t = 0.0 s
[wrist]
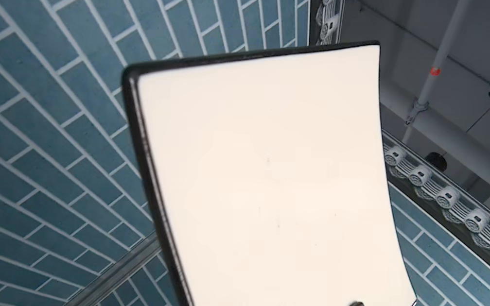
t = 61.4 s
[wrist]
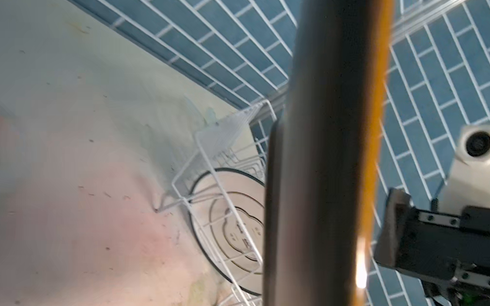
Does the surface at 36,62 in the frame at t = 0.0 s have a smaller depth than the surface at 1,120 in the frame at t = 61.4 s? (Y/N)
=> N.
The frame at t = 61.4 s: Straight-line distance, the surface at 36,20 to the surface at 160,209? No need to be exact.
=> 23 cm.
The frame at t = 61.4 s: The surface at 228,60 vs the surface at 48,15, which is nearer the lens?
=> The surface at 48,15.
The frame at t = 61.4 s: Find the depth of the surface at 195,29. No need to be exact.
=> 63 cm.
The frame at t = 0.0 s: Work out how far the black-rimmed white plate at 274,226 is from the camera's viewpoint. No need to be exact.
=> 14 cm.
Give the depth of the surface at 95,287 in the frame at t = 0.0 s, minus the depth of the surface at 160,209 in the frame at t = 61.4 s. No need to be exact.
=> 31 cm.
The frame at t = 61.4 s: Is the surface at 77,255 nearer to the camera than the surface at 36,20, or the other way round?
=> The surface at 77,255.
